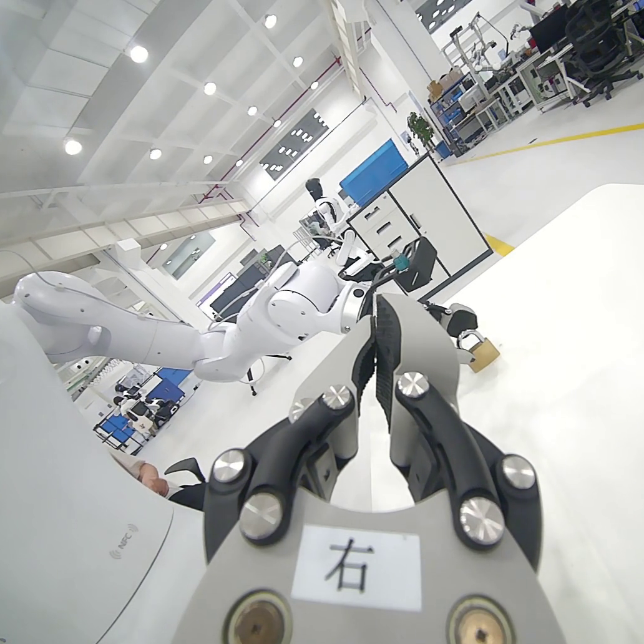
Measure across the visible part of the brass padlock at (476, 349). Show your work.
Real size: about 5.7 cm
Edges: (463, 331), (488, 364)
Apparent size = sqrt((488 - 463)^2 + (364 - 331)^2) = 41 px
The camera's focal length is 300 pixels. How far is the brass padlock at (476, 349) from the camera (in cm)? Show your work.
Depth = focal length * real size / apparent size = 300 * 5.7 / 41 = 41.7 cm
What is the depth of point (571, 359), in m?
0.332
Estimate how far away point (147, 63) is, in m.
3.025
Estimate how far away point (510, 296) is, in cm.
49.8
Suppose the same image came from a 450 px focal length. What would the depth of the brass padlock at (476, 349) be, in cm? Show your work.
Depth = focal length * real size / apparent size = 450 * 5.7 / 41 = 62.6 cm
